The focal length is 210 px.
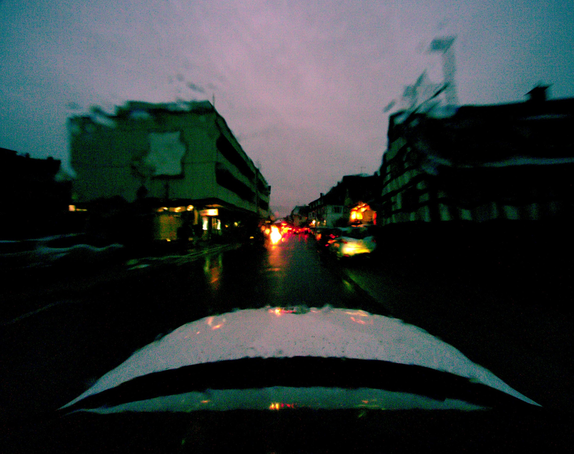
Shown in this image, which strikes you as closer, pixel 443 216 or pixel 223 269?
pixel 223 269

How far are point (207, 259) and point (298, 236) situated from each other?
3450 centimetres

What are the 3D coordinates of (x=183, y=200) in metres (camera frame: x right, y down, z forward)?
(-9.08, -2.12, 18.16)

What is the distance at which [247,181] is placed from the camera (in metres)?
28.1

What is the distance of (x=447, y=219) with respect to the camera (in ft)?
33.1

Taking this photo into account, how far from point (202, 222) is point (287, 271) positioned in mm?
14044

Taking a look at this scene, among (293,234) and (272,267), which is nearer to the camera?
(272,267)

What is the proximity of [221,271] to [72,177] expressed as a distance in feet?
67.7

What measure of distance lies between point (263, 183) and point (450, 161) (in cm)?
3623

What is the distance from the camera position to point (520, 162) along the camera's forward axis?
31.4ft

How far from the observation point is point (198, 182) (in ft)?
59.4

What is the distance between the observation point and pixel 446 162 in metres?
6.42

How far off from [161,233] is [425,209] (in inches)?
714

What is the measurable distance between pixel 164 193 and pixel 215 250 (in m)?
8.40

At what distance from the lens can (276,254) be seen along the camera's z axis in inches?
478

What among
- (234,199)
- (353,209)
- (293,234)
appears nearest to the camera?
(234,199)

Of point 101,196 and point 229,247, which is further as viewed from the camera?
point 101,196

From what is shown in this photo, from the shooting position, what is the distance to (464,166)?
6238mm

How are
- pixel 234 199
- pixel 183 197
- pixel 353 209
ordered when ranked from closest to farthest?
pixel 183 197, pixel 234 199, pixel 353 209

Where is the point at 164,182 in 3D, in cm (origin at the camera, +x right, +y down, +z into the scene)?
(-1071, -365, 1817)

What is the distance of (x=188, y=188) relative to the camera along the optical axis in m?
17.7

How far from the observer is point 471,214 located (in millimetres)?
9978

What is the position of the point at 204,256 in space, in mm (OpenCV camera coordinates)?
(-4894, 1734, 12114)
